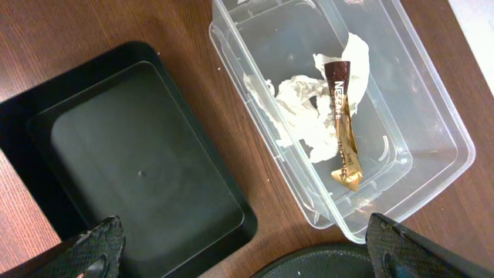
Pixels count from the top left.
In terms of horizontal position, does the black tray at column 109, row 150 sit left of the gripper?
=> Yep
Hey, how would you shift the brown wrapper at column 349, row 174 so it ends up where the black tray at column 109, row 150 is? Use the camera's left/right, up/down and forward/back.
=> 30.9 cm left / 3.5 cm up / 2.9 cm back
